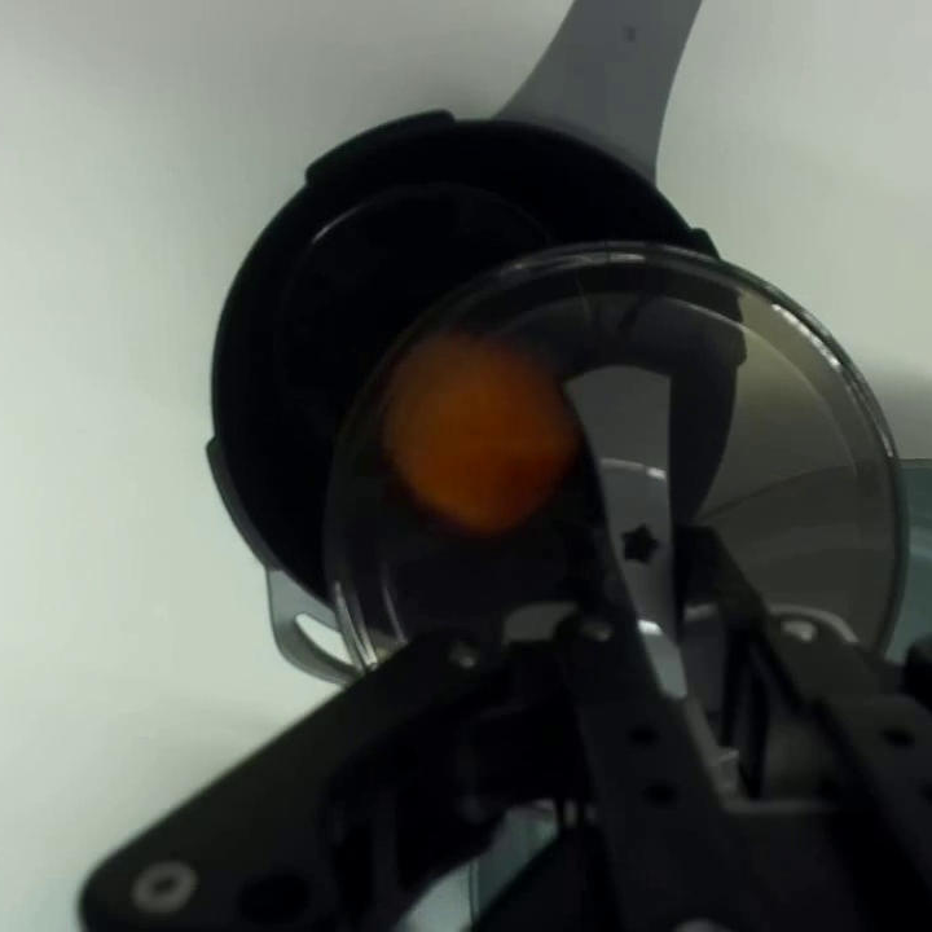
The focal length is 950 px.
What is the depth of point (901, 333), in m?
0.306
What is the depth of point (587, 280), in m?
0.180
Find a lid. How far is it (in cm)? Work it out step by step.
Position in the image: (618, 399)
Edges: (335, 459), (890, 439)
Size in the image = √((890 − 335)² + (459 − 439)²) = 555 px
Physical size ≈ 10.8 cm
Distance from the camera = focal length × physical size / size in the image = 950 × 10.8 / 555 = 18.5 cm
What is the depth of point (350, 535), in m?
0.187
